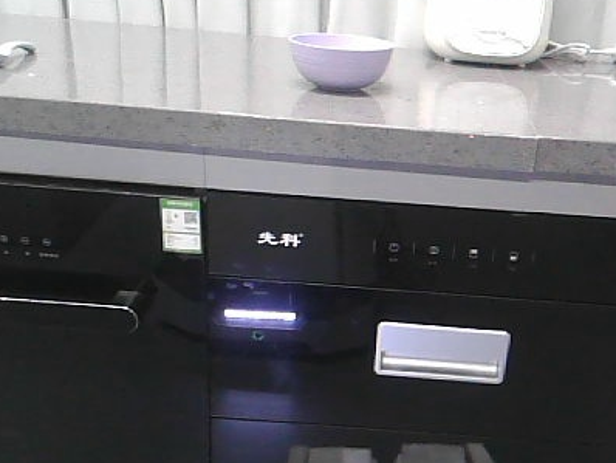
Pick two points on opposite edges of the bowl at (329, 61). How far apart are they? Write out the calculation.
Real span ≈ 11.5 cm
Opposite edges: (294, 61), (387, 61)
Span in pixels = 387 − 294 = 93 px
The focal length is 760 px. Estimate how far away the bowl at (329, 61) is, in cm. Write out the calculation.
Depth = focal length × real span ÷ span in pixels = 760 × 11.5 ÷ 93 = 94.0 cm
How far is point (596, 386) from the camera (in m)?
0.97
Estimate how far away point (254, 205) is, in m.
0.88
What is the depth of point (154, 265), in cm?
90.9
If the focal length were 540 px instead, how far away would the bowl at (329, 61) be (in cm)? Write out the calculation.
Depth = focal length × real span ÷ span in pixels = 540 × 11.5 ÷ 93 = 66.8 cm
